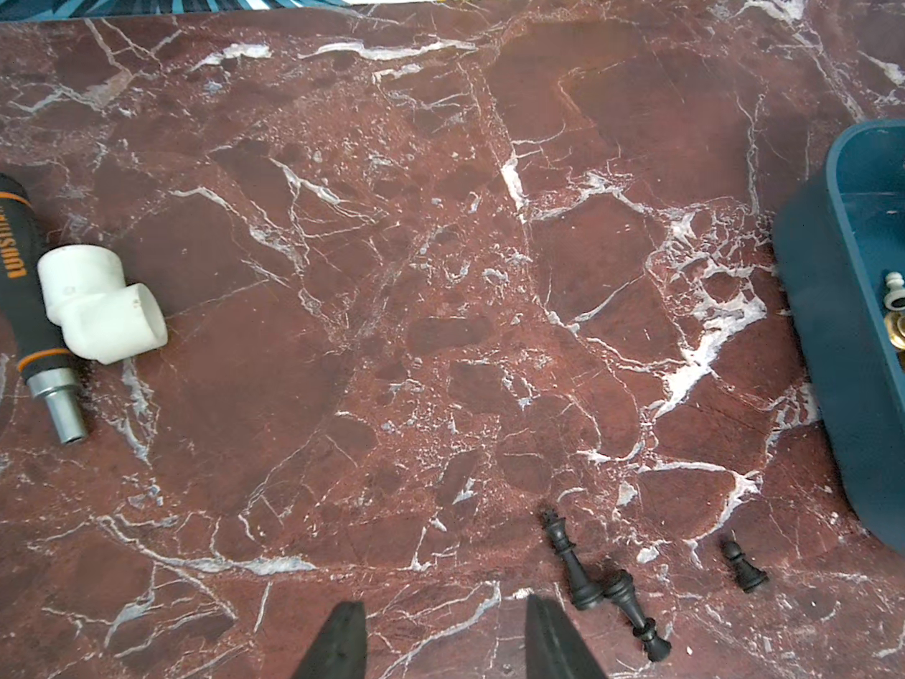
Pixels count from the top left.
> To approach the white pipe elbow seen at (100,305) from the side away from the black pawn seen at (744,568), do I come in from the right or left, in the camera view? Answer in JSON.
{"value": "left"}
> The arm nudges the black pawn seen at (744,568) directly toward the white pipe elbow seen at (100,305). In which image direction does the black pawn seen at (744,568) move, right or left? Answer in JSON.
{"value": "left"}
